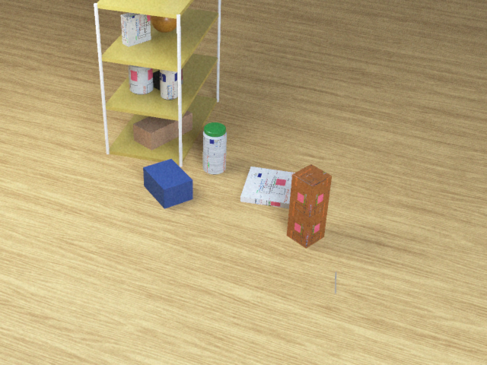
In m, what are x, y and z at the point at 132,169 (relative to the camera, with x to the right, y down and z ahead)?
(-0.331, -0.037, 2.203)

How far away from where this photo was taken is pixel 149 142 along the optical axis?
226.1 cm

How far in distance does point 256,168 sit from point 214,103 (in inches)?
16.63

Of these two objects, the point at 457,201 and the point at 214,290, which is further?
the point at 457,201

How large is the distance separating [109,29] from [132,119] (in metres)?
0.758

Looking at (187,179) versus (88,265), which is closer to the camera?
(88,265)

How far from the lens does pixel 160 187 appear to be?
6.666ft

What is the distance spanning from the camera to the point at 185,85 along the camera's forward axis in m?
2.295

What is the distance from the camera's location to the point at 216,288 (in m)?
1.801

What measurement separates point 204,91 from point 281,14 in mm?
780

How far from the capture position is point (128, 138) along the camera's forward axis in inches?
91.45

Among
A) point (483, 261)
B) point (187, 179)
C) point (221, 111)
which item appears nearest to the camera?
point (483, 261)

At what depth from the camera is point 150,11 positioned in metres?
1.968

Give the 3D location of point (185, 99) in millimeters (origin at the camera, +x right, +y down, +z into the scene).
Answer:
(-174, -250, 2223)

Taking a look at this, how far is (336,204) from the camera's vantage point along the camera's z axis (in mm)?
2098

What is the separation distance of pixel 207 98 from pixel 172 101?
359mm

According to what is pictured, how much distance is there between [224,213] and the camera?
6.716ft
